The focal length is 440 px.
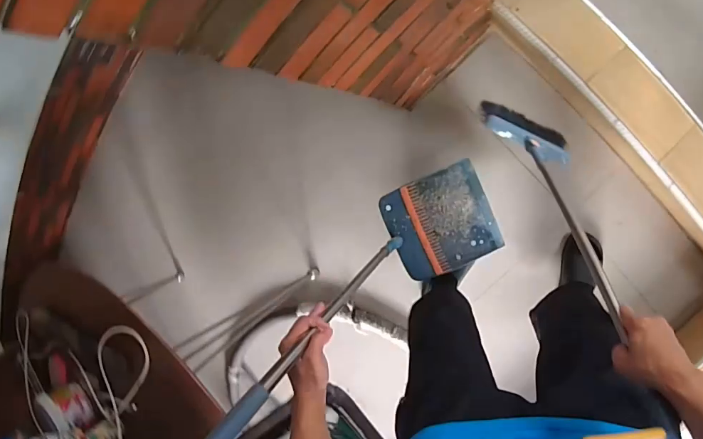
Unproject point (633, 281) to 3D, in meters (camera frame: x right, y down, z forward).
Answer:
(0.756, 0.172, 1.003)

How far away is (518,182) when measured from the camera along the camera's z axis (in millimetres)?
1111

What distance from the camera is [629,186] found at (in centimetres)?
98.2

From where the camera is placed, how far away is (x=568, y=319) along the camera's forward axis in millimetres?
806

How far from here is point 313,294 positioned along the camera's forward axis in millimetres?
1280

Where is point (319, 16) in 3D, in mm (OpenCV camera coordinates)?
(-53, -249, 508)

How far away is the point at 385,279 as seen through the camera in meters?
1.243

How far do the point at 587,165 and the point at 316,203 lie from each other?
0.779m

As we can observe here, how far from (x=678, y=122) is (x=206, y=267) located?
1.488 metres

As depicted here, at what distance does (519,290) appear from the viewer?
3.813 ft

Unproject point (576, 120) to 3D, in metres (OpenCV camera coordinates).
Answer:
(0.579, -0.268, 1.023)

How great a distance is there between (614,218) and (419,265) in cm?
54.2

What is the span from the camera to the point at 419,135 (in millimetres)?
1185

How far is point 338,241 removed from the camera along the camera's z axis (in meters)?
1.312

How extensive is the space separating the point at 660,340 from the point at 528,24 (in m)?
0.768

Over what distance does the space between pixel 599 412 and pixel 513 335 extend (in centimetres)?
73.9

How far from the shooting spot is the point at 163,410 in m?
0.738
